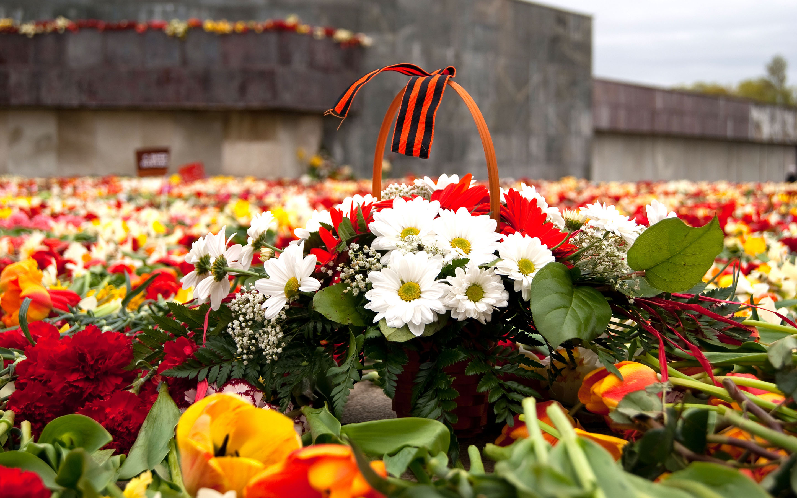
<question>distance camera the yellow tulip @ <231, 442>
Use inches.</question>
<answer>24.7 inches</answer>
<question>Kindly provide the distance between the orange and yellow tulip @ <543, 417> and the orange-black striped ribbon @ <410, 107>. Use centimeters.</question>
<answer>26.7 centimeters</answer>
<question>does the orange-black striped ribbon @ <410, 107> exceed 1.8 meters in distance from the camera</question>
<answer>no</answer>
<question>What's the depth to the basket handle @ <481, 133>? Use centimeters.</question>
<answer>75.7 centimeters</answer>
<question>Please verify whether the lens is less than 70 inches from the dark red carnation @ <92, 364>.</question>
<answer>yes</answer>
